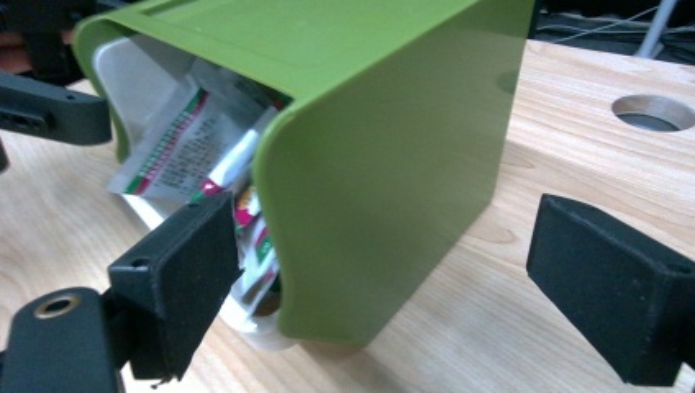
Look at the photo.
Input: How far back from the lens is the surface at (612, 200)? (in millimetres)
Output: 205 millimeters.
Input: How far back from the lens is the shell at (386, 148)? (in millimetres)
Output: 106 millimeters.
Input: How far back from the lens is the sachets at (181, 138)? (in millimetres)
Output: 166 millimeters.
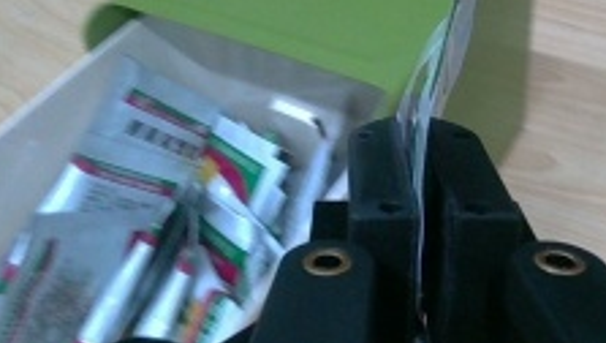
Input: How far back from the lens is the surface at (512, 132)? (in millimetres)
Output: 298 millimeters.
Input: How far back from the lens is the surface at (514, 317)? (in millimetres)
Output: 69 millimeters.
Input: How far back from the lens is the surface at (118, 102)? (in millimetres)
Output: 248 millimeters.
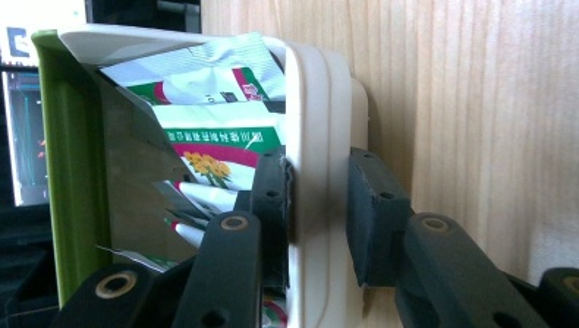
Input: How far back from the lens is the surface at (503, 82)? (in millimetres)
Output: 98 millimeters.
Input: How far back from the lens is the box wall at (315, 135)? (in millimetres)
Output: 84 millimeters.
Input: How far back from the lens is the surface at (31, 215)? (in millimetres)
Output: 1403 millimeters.
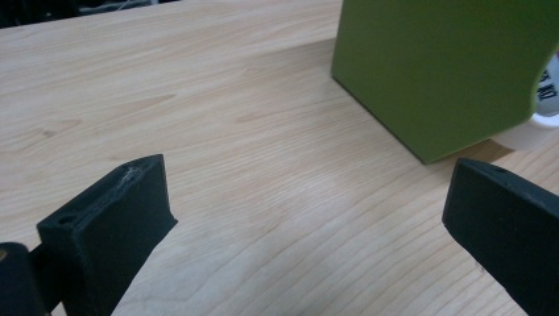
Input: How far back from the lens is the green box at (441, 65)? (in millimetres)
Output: 158 millimeters.
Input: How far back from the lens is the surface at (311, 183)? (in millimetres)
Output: 183 millimeters.
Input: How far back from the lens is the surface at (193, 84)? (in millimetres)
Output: 249 millimeters.
